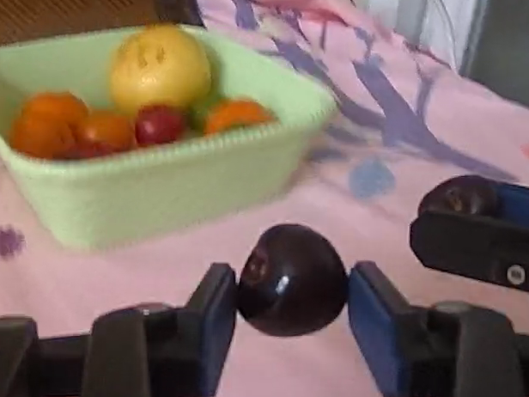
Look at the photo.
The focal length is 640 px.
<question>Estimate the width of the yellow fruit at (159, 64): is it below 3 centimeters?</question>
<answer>No</answer>
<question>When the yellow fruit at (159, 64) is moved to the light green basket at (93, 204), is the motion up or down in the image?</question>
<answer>Down</answer>
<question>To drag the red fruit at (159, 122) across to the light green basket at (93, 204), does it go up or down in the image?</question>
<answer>Down</answer>
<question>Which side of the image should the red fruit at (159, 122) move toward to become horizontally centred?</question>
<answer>Right</answer>
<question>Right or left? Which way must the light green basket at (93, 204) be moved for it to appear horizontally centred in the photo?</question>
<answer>Right</answer>
